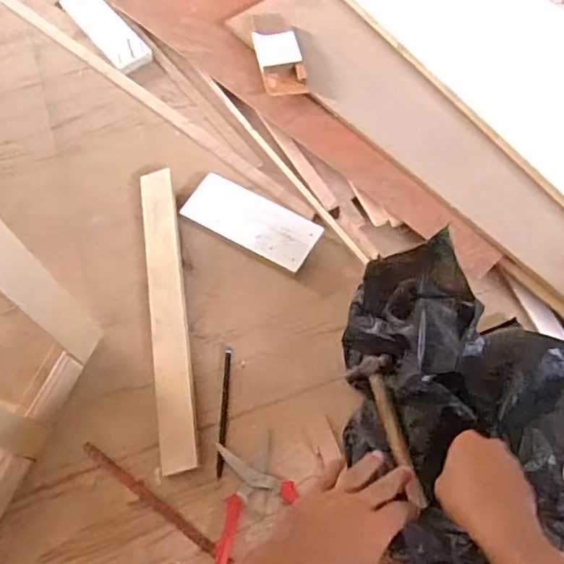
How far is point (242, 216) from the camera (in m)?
0.826
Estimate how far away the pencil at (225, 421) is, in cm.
73.6
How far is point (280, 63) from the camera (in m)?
0.906
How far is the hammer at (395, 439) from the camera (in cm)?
68.7
